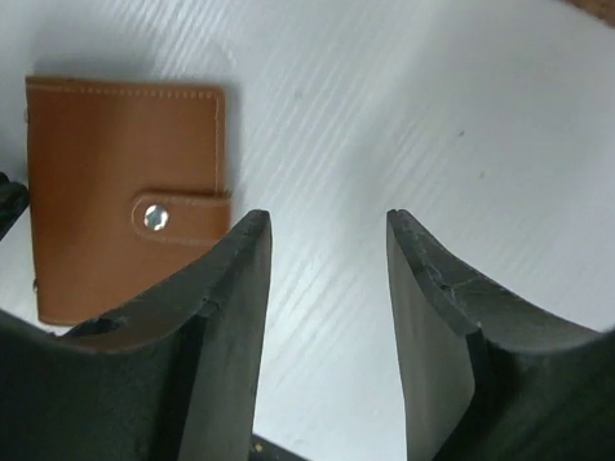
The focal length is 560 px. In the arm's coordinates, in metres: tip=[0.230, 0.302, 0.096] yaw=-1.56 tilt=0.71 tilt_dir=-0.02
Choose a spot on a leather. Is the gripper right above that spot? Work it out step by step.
Leather: pixel (124, 138)
Spot straight below the gripper: (324, 159)
Offset right in the image ≈ -0.079 m
Offset up in the image ≈ 0.011 m
Image right, in the arm's axes = (cos(yaw), sin(yaw)) = (cos(-1.56), sin(-1.56)) = (0.011, -1.000)
Image up, in the arm's axes = (-sin(yaw), cos(yaw)) = (1.000, 0.011)
Move = offset right × image right + offset up × image up = -0.079 × (0.011, -1.000) + 0.011 × (1.000, 0.011) = (0.010, 0.079) m
Target = tip + move = (0.230, 0.302) + (0.010, 0.079) = (0.240, 0.381) m
Distance to move = √(0.010² + 0.079²) = 0.080 m
Lined up (within 0.02 m)? 0.080 ≥ 0.02, so no
